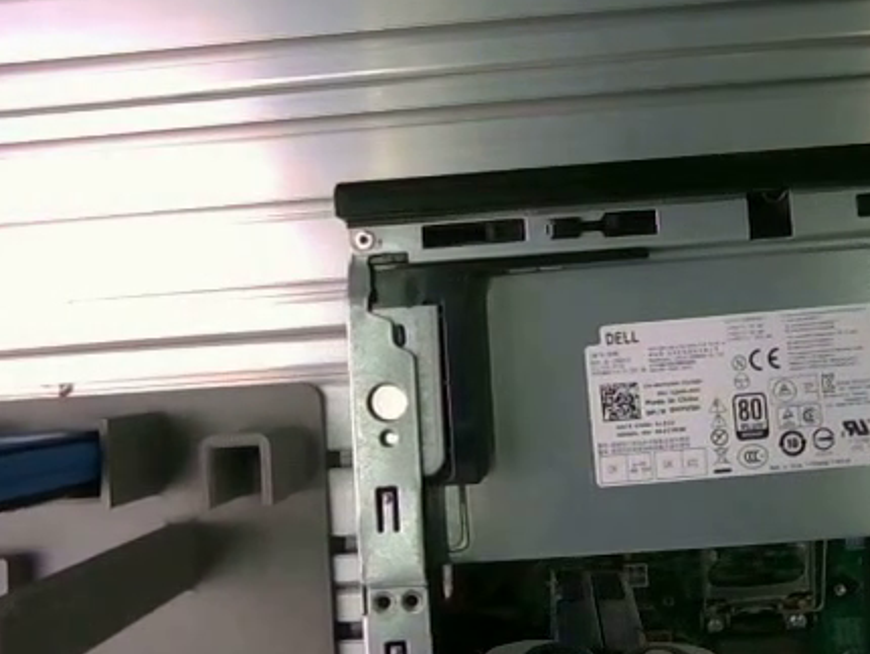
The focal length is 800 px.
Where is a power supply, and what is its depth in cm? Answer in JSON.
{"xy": [705, 414], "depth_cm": 21.2}
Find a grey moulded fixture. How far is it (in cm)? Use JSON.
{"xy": [201, 555], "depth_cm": 36.9}
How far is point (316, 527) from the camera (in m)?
0.368
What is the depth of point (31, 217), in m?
0.388
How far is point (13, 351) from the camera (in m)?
0.385
